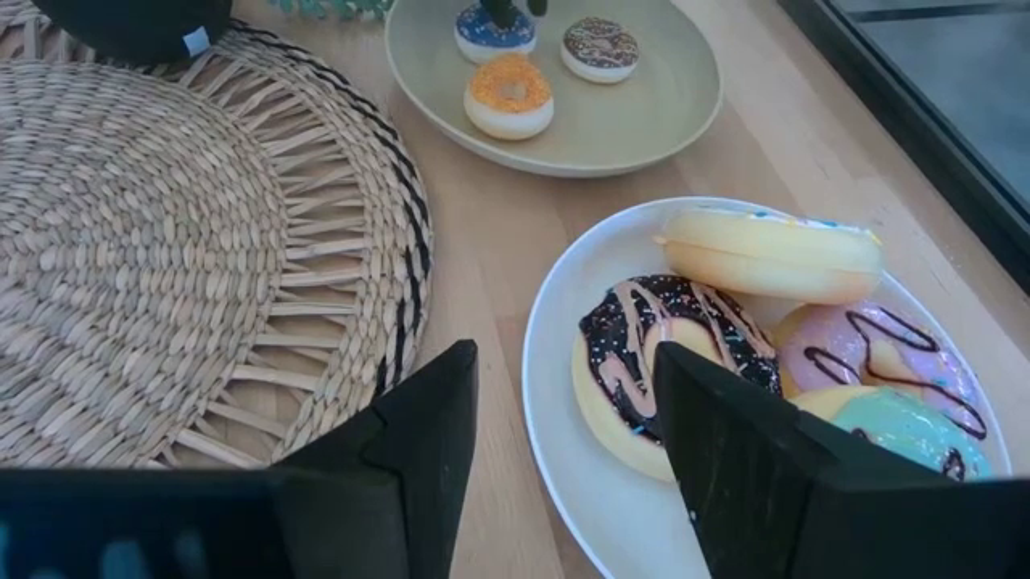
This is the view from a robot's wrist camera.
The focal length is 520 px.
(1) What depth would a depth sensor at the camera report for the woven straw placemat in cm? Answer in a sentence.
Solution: Relative to the camera, the woven straw placemat sits at a depth of 22.8 cm.
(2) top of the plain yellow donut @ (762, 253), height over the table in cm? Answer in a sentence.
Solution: The top of the plain yellow donut @ (762, 253) is 7.0 cm above the table.
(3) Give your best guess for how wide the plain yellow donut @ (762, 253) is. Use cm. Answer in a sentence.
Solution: For the plain yellow donut @ (762, 253), the width is 2.9 cm.
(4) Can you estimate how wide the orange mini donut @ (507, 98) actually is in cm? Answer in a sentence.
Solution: The physical width of the orange mini donut @ (507, 98) comes out to 4.8 cm.
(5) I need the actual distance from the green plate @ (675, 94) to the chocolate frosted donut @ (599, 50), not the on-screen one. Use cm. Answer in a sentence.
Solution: The green plate @ (675, 94) and the chocolate frosted donut @ (599, 50) sit about 5.3 cm from each other.
